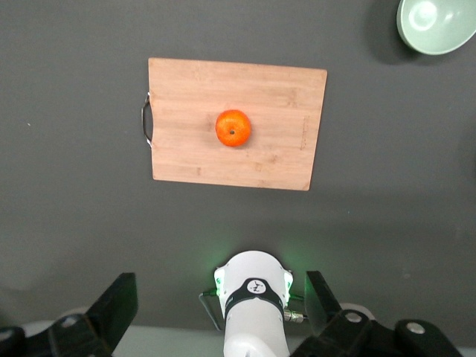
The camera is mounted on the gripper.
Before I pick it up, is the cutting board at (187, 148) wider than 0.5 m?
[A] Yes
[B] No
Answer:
B
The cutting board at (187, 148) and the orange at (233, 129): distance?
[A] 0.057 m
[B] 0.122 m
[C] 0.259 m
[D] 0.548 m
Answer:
B
